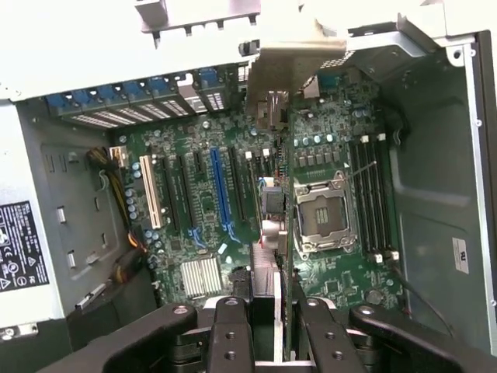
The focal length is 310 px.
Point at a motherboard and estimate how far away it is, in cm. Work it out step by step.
Pixel: (203, 175)
Opposite edges: (129, 213), (390, 187)
Span in the image = sqrt((390 - 129)^2 + (213 - 187)^2) = 262 px
Real span: about 31.8 cm
Depth = focal length * real span / span in the image = 310 * 31.8 / 262 = 37.6 cm
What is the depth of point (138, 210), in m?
0.367
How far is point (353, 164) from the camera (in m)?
0.367
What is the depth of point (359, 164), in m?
0.367
